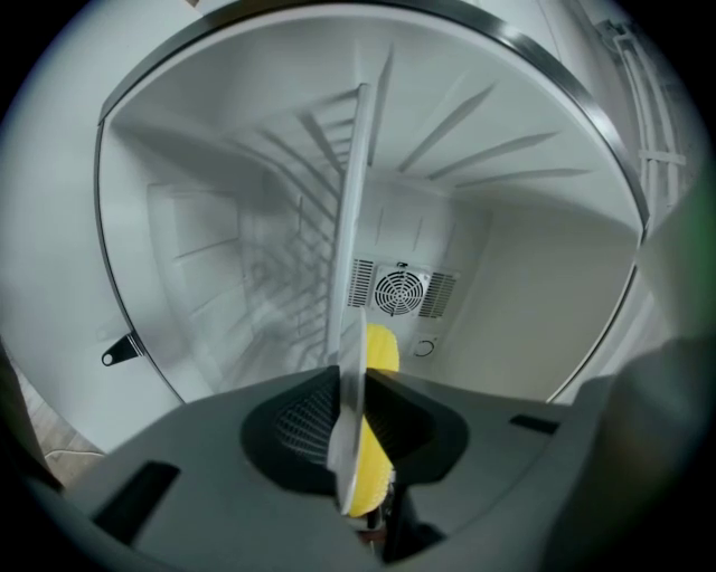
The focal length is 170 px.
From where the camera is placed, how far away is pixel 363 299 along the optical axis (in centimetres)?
29.2

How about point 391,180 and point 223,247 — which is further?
point 391,180

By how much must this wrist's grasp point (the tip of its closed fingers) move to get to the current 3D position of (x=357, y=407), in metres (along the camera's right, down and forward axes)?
(-0.008, 0.023, -0.017)

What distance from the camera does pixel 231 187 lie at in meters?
0.162

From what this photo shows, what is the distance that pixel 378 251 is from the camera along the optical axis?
10.11 inches

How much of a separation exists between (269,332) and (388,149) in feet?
1.202

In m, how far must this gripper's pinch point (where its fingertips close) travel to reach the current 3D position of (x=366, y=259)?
0.180

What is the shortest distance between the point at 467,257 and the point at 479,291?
6.1cm

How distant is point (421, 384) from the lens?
74 mm

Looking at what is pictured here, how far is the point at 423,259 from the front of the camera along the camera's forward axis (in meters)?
0.258

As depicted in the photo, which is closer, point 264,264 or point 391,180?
point 391,180

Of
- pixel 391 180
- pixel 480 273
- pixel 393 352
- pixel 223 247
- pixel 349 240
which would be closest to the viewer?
pixel 349 240

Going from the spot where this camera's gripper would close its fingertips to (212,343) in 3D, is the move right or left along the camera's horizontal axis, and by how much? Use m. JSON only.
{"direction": "left", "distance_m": 0.201}

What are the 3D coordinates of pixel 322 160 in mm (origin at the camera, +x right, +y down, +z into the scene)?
(-41, -151, 173)

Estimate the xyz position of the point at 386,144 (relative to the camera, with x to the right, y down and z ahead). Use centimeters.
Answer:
(2.4, -11.6, 11.3)

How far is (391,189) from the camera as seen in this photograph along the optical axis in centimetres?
21.7

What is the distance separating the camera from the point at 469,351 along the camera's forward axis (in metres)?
0.247

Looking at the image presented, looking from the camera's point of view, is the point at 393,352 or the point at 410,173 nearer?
the point at 393,352

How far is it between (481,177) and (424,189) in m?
0.096

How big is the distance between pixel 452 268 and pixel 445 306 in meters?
0.074

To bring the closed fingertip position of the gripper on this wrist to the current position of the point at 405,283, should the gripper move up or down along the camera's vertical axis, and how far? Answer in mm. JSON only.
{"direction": "up", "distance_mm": 58}

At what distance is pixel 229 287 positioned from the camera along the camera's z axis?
207 millimetres

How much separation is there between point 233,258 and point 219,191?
0.303 ft

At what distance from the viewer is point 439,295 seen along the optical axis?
28.2cm

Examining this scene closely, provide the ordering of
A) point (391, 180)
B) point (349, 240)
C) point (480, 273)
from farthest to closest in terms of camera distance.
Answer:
point (480, 273) → point (391, 180) → point (349, 240)

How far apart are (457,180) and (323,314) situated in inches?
11.35

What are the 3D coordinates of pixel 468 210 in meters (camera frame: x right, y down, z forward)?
(0.171, -0.117, 0.220)
